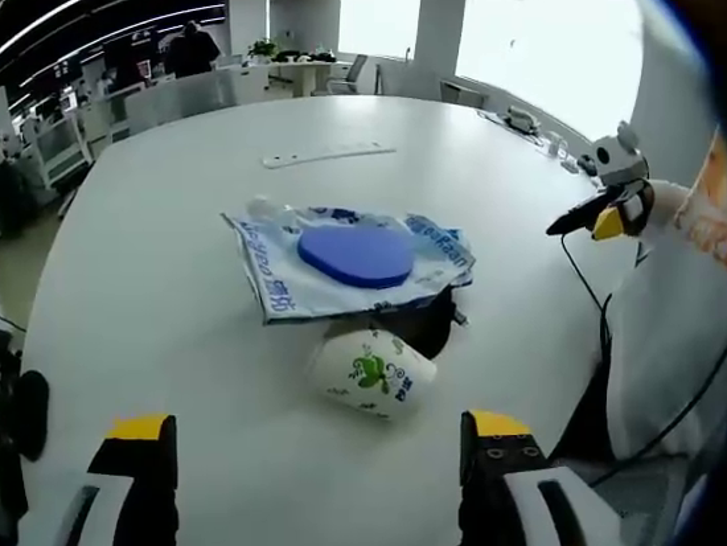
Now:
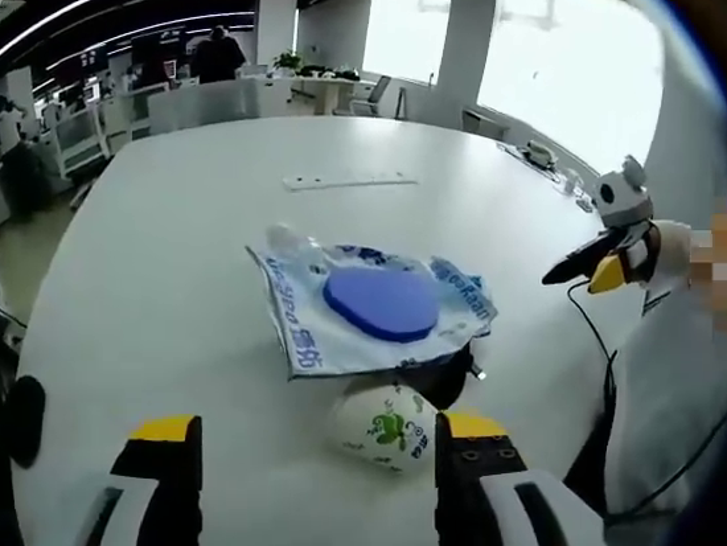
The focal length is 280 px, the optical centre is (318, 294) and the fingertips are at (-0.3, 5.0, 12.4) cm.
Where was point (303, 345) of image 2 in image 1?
[277, 293]
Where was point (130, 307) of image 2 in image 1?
[120, 295]
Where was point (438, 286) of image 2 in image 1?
[413, 238]
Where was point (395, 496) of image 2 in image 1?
[385, 442]
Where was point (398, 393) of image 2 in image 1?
[376, 337]
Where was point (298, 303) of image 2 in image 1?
[271, 258]
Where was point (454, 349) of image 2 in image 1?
[431, 293]
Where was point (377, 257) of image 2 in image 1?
[350, 216]
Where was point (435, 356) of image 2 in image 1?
[410, 299]
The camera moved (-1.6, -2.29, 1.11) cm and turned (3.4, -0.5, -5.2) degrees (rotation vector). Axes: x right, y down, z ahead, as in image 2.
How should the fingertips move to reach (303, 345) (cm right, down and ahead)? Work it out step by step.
In image 1: (277, 293)
Lens distortion: small
Corrected for the turn = (277, 293) rotated by (-3.4, 0.5, 5.2) degrees = (279, 306)
Disparity in y = 306 - 345 = -39 px
Pixels from centre = 306 - 294 = 12 px
Depth = (focal length * move down - pixels from centre * move ahead) / disparity = (280 * (-2.29) - 12 * 1.11) / (-39) = (-641.2 - 13.32) / (-39) = -654.52 / (-39) = 16.8 cm
Right of the camera = (x - centre x) * depth / focal length = (303 - 318) * 16.8 / 280 = -0.9 cm
Down from the camera = (y - centre y) * depth / focal length = (345 - 294) * 16.8 / 280 = 3.1 cm
From the fingertips = (right, down, depth) - fingertips = (-0.9, 3.1, 16.8) - (-0.3, 5.0, 12.4) = (-0.6, -1.9, 4.4) cm
Would the fingertips close on that exact spot? no
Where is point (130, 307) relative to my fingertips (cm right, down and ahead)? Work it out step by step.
In image 1: (120, 295)
Lens distortion: too large to triangulate
Depth by eye: about 27.2 cm
Right of the camera: about -21.9 cm
Down from the camera: about 1.5 cm
From the fingertips = (right, down, depth) - fingertips = (-21.9, 1.5, 27.2) - (-0.3, 5.0, 12.4) = (-21.6, -3.5, 14.8) cm
Would the fingertips close on that exact spot? no
